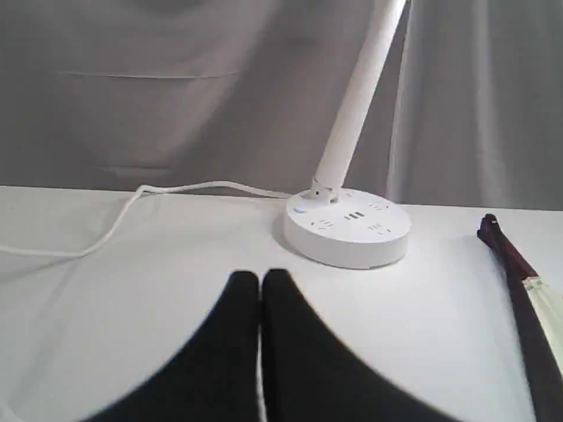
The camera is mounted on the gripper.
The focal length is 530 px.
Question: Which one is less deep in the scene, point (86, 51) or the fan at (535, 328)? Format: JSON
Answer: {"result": "fan at (535, 328)"}

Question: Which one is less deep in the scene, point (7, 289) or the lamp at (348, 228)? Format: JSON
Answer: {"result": "point (7, 289)"}

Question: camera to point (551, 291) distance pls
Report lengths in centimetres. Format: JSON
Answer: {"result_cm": 52}

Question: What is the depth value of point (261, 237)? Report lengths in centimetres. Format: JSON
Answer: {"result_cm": 61}

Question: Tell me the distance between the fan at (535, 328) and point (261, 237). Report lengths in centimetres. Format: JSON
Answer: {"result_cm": 29}

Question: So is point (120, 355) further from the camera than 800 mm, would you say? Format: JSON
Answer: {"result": false}

